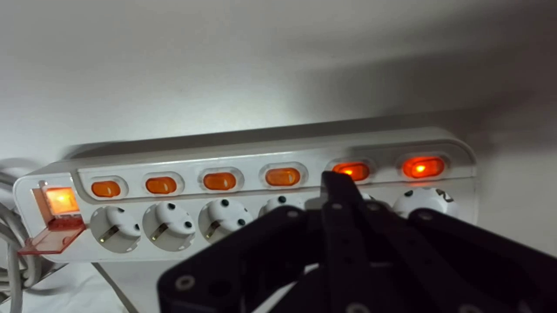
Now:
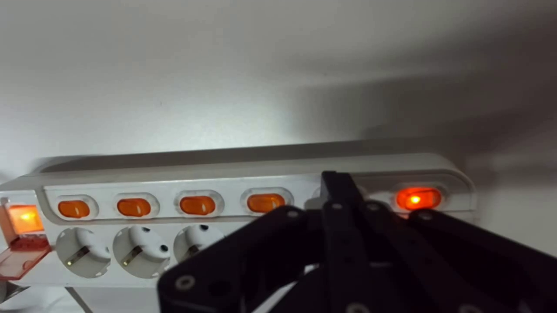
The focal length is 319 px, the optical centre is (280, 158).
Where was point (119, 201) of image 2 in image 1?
[147, 180]
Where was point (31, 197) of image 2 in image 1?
[67, 179]
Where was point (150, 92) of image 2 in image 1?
[171, 79]
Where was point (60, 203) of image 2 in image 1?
[93, 184]
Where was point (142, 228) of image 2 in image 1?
[168, 206]
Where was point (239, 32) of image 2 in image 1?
[252, 20]
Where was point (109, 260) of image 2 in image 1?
[137, 236]
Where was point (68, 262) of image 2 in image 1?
[101, 239]
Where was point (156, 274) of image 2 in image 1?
[181, 248]
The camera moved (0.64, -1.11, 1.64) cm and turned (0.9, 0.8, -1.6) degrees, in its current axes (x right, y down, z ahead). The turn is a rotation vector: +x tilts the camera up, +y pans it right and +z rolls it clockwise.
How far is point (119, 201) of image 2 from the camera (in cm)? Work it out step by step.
Same point in image 1: (147, 180)
Lens distortion: small
Without the rotation = (147, 180) rotated by (-0.9, -0.8, 1.6) degrees = (141, 181)
Disparity in x = 141 - 119 = 22 px
Pixels from centre = 141 - 280 = -139 px
Depth = (focal length * move right - pixels from centre * move ahead) / disparity = (319 * 0.64 - (-139) * 1.64) / 22 = (204.16 - (-227.96)) / 22 = 432.12 / 22 = 19.6 cm
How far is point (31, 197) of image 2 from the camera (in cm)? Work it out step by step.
Same point in image 1: (67, 179)
Lens distortion: small
Without the rotation = (67, 179) rotated by (-0.9, -0.8, 1.6) degrees = (60, 178)
Disparity in x = 60 - 31 = 29 px
Pixels from centre = 60 - 280 = -220 px
Depth = (focal length * move right - pixels from centre * move ahead) / disparity = (319 * 0.64 - (-220) * 1.64) / 29 = (204.16 - (-360.8)) / 29 = 564.96 / 29 = 19.5 cm
